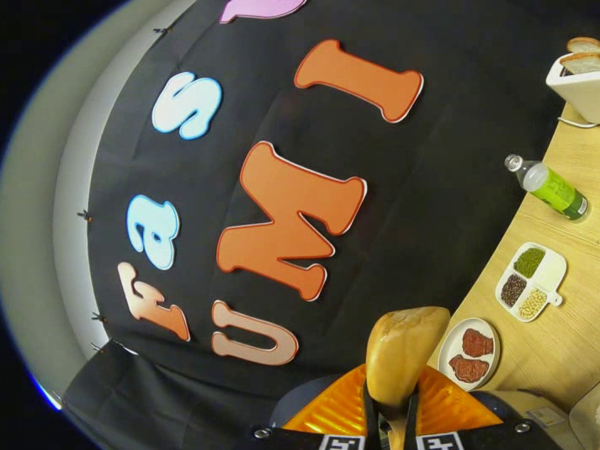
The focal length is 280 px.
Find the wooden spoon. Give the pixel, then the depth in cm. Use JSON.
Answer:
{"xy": [401, 349], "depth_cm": 8.7}

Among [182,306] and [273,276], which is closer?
[273,276]

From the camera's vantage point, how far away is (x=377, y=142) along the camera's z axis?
59.0 cm

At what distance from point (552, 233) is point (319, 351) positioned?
31.20 inches

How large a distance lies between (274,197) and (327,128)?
0.23 metres

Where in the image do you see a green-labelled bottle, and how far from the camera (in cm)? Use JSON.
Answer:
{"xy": [553, 187], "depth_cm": 28.8}

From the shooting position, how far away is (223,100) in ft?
2.13

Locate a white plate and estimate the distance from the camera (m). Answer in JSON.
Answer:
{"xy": [471, 352], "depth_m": 0.463}

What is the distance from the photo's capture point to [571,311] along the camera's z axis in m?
0.25

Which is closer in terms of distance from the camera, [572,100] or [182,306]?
[572,100]

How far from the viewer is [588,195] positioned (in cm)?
28.7

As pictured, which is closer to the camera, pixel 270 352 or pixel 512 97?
pixel 512 97

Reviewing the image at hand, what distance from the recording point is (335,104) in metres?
0.59

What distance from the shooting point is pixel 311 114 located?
23.81 inches

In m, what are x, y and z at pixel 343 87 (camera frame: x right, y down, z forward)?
(0.077, -0.375, 0.565)

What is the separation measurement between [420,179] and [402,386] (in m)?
0.60

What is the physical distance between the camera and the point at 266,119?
2.093ft

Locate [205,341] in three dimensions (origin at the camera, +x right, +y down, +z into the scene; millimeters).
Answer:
(-387, 466, 882)

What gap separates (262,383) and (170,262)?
62.6 centimetres

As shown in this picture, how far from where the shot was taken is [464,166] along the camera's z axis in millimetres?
559
